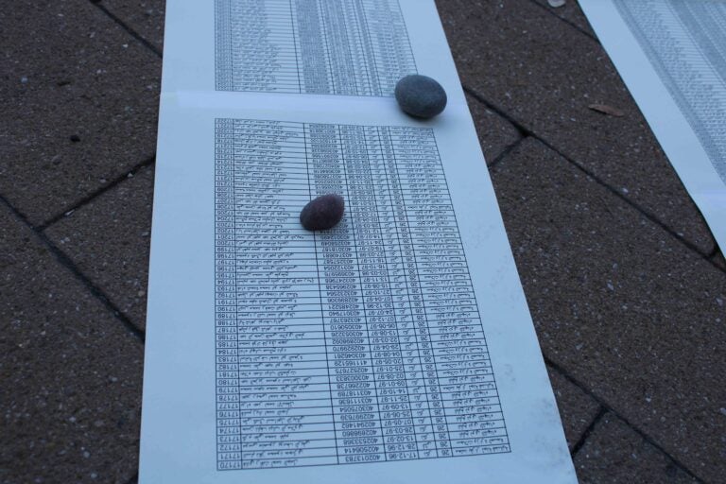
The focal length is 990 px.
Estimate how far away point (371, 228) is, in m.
0.710
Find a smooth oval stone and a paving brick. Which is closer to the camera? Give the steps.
Smooth oval stone: at (421, 95), depth: about 76.8 cm
Paving brick: at (112, 241), depth: about 67.7 cm
Depths: 67.7 < 76.8
Closer to the camera: paving brick
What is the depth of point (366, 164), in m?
0.746
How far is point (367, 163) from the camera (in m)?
0.746
